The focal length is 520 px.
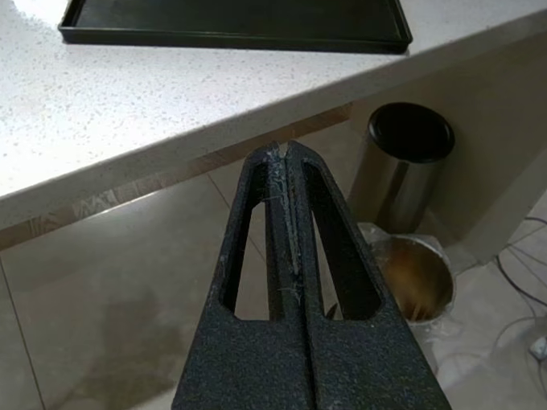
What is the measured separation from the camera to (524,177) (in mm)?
1201

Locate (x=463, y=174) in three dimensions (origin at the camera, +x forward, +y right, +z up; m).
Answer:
(1.364, 0.482, 0.077)

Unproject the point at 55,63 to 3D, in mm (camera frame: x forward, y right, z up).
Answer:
(494, -212, 138)

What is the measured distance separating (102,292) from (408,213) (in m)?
0.796

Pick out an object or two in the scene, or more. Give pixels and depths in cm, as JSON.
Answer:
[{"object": "trash bin", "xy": [418, 280], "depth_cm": 113.7}]

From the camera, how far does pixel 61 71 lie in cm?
48.6

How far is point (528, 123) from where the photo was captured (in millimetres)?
1132

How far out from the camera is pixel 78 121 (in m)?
0.446

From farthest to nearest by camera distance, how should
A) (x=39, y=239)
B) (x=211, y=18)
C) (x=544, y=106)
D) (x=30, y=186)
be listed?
(x=39, y=239) > (x=544, y=106) > (x=211, y=18) > (x=30, y=186)

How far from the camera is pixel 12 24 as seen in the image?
20.85 inches

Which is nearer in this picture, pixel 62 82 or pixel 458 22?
pixel 62 82

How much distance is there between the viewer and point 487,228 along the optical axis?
1368 millimetres

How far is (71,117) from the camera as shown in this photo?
448 mm

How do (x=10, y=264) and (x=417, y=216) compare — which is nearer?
(x=10, y=264)

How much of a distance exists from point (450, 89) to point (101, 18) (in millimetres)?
979

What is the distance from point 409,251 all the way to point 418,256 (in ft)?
0.070

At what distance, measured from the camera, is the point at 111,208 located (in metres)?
1.435
